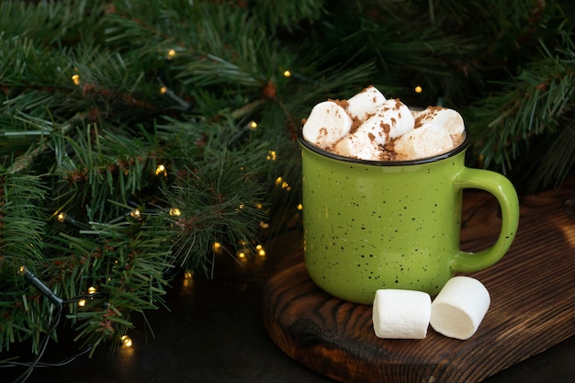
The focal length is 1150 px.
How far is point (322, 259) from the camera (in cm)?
63.8
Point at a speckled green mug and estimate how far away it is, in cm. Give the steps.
Location: (393, 220)
Endpoints: (305, 226), (518, 213)
Span in pixels = √((518 - 305)² + (226 - 213)²) = 213 px
Actual span ≈ 11.5 cm
Depth = focal length × actual span / span in pixels = 1150 × 11.5 / 213 = 62.1 cm
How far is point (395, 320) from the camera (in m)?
0.595
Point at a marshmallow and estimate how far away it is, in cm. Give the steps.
Location: (459, 308)
Endpoints: (443, 334), (478, 280)
Span in pixels = √((478 - 443)² + (334 - 280)²) = 64 px
Actual span ≈ 3.4 cm
Depth = focal length × actual span / span in pixels = 1150 × 3.4 / 64 = 61.1 cm
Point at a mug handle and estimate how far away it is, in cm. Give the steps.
Location: (507, 218)
Endpoints: (483, 268), (494, 172)
Span in pixels = √((494 - 483)² + (268 - 172)²) = 97 px
Actual span ≈ 5.2 cm
Depth = focal length × actual span / span in pixels = 1150 × 5.2 / 97 = 61.6 cm
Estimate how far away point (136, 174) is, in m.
0.653
